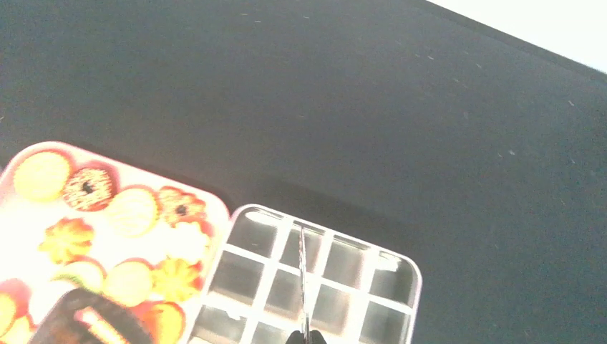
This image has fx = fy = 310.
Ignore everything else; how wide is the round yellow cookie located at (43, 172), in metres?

About 0.046 metres.

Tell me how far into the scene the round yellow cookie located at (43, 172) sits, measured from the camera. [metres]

Somewhere near 0.297 metres.

